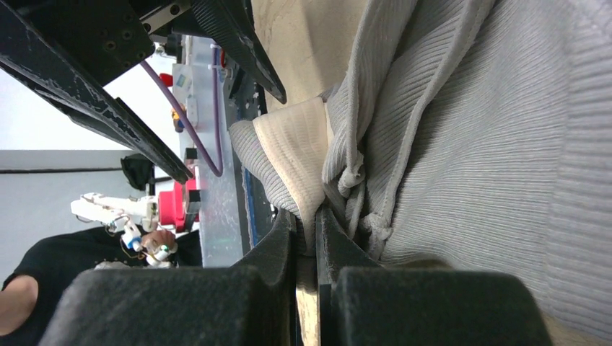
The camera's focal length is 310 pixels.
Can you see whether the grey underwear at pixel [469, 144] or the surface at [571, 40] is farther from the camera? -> grey underwear at pixel [469, 144]
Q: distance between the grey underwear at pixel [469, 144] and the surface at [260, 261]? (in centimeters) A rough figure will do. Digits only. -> 7
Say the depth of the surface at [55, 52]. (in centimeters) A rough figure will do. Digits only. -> 12
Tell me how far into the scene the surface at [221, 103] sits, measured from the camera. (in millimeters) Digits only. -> 449
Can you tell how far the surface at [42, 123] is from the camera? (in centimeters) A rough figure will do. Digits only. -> 223
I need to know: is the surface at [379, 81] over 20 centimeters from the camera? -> No
